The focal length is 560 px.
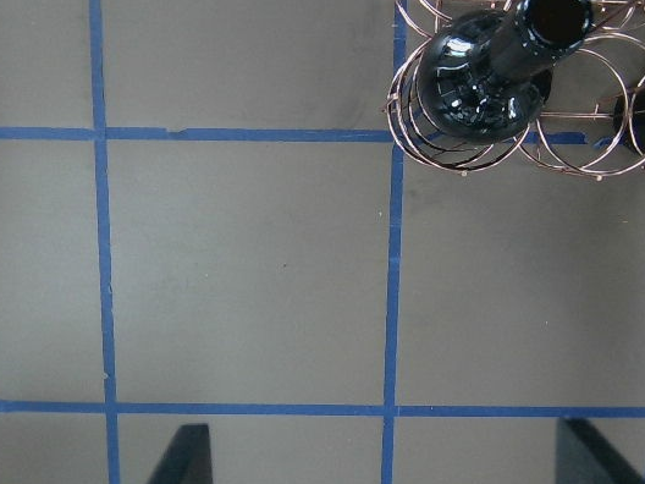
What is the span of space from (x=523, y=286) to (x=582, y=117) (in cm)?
14.7

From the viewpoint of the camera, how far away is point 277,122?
0.458 meters

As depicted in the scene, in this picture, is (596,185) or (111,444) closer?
(596,185)

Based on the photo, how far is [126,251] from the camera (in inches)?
18.98

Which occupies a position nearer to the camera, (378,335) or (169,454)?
(169,454)

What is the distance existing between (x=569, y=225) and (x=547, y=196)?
3.2cm

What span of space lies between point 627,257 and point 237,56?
0.364 m

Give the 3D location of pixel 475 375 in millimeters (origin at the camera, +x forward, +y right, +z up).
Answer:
(492, 134, -117)

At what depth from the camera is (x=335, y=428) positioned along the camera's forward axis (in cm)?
50.6

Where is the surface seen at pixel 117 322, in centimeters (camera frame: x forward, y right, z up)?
(49.4, -17.5, -6.8)

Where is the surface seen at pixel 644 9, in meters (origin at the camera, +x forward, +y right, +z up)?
(0.427, 0.253, 0.183)

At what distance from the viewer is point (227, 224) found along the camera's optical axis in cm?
47.5

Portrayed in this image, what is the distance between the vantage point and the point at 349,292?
0.482m

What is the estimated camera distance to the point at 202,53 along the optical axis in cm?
45.0

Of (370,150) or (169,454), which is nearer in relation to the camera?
(169,454)

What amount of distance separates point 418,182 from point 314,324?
0.491 feet

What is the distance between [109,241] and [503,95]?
346 millimetres

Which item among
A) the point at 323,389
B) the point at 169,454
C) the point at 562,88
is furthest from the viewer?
the point at 323,389

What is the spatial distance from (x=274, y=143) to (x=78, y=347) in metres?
0.245

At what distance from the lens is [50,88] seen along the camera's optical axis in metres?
0.459

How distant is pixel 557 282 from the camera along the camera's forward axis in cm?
47.5

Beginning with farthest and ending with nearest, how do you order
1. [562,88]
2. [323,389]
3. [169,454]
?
[323,389] > [562,88] > [169,454]

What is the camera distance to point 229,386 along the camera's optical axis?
50.1 cm
